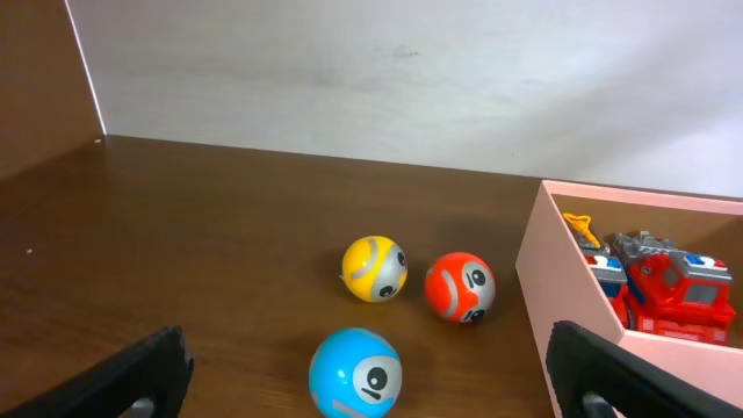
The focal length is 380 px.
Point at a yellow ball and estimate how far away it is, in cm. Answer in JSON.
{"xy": [375, 262], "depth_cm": 31.9}
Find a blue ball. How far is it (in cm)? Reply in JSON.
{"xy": [354, 366], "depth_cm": 22.0}
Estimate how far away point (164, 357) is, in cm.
8.4
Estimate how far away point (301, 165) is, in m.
0.611
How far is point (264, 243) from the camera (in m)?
0.420
